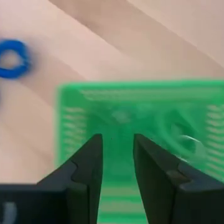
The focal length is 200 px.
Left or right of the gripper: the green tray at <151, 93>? Right
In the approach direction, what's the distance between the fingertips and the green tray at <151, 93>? 3.3 in
